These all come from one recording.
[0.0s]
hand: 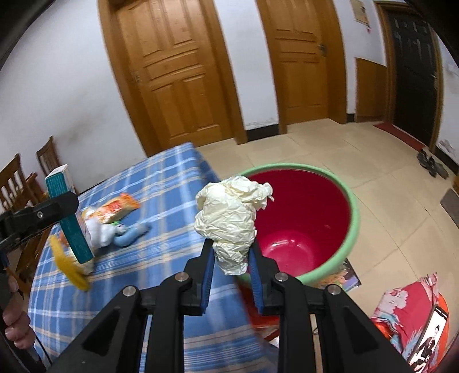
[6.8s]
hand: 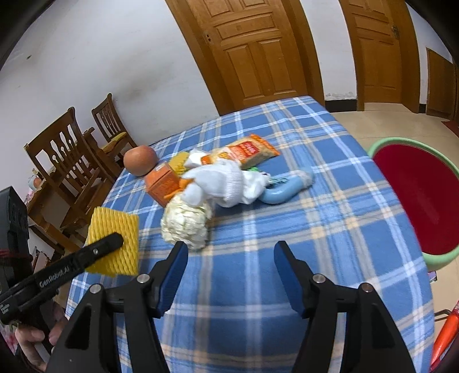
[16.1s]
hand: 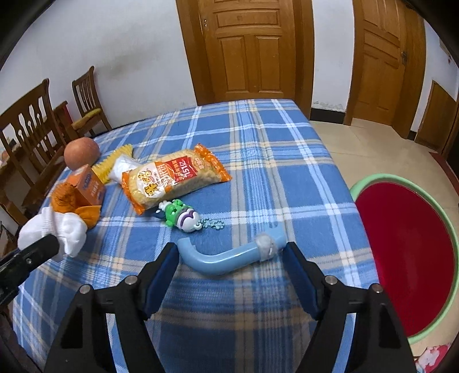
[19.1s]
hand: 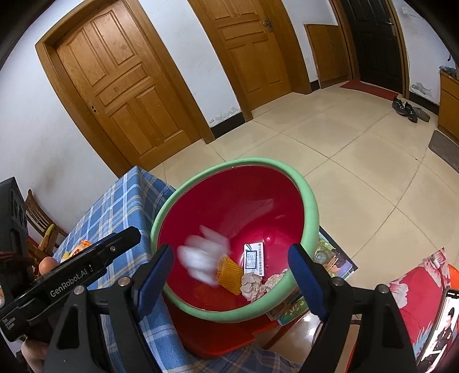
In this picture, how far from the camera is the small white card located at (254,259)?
40.7 cm
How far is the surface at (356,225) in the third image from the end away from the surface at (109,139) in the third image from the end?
220.9 cm
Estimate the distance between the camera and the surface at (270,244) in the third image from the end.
16.4 cm
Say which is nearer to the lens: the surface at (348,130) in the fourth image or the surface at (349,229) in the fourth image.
The surface at (349,229) in the fourth image
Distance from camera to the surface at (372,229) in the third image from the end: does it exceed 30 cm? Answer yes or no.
No
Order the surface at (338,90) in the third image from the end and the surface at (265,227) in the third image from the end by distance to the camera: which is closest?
The surface at (265,227) in the third image from the end
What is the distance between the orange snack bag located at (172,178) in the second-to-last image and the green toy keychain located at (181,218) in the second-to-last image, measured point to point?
4.1 cm
